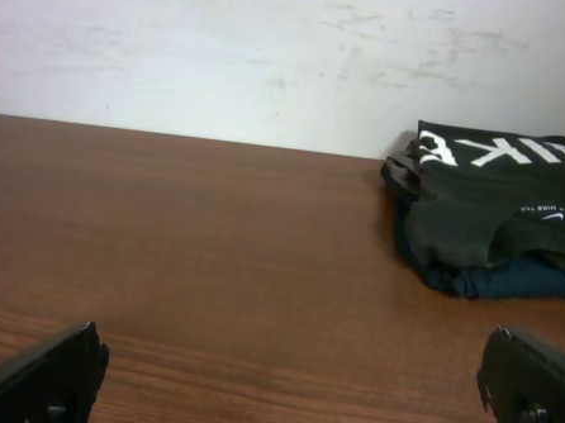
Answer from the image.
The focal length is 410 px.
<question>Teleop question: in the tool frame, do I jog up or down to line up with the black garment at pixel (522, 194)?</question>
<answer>down</answer>
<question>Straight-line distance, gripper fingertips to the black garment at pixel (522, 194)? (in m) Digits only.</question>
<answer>0.374</answer>
